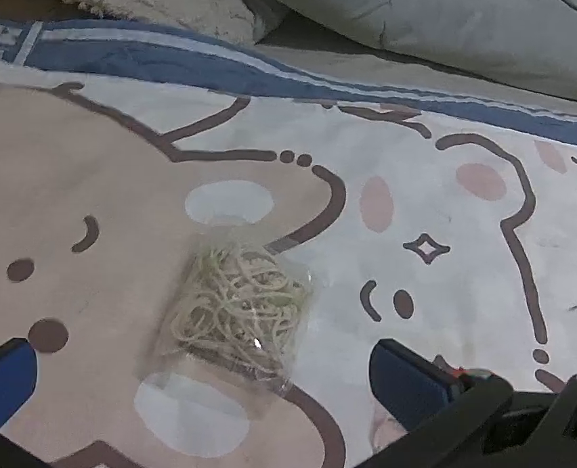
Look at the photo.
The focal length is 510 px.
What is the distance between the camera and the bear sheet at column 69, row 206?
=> 34.3 centimetres.
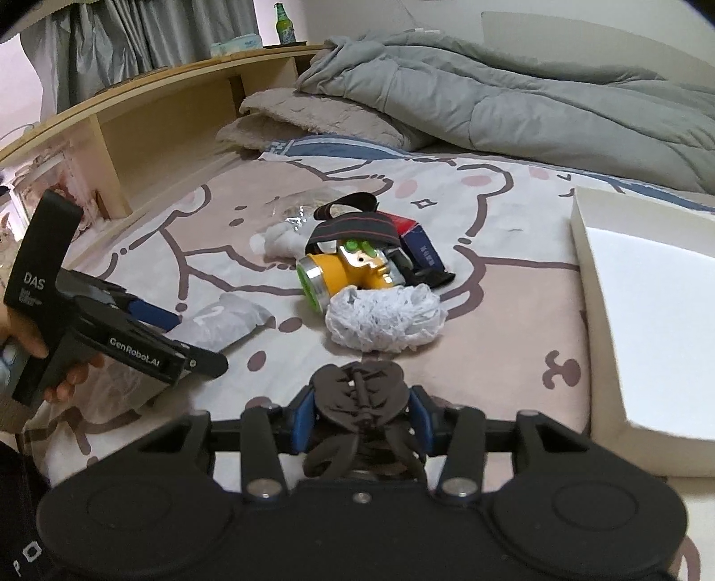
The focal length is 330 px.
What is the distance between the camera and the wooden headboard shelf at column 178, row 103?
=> 79.1 centimetres.
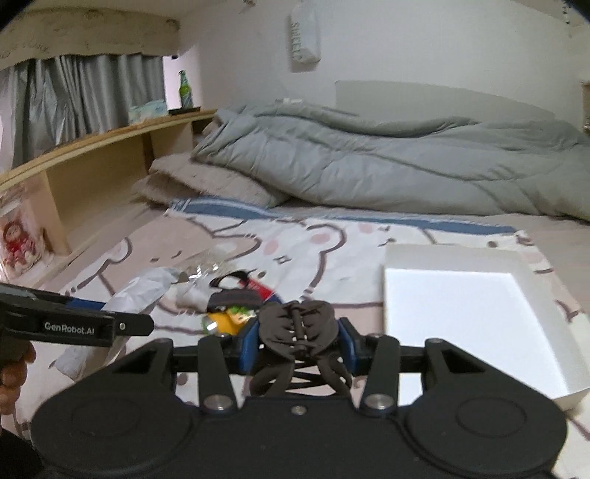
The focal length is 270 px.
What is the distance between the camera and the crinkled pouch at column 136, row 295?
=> 19.7 centimetres.
